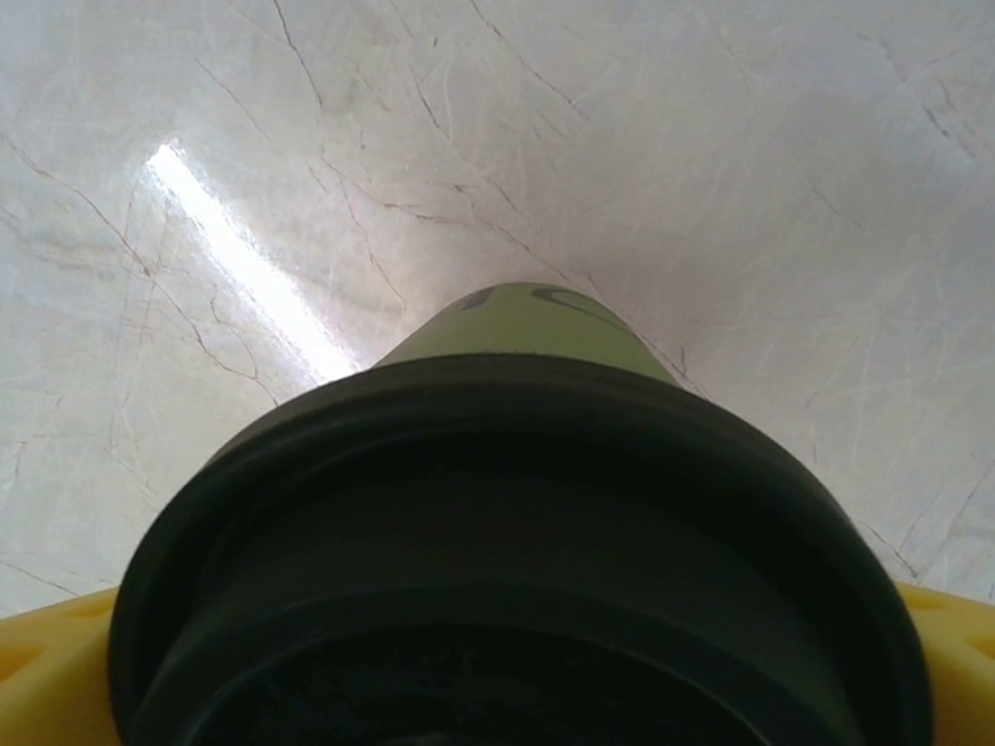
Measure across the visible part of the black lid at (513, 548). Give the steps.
True span ≈ 7.0 cm
Endpoints: (139, 548), (868, 548)
Apparent span = 868 − 139 = 729 px
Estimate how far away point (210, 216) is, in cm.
15.9
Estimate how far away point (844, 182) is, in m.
0.144
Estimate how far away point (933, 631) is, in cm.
6.9
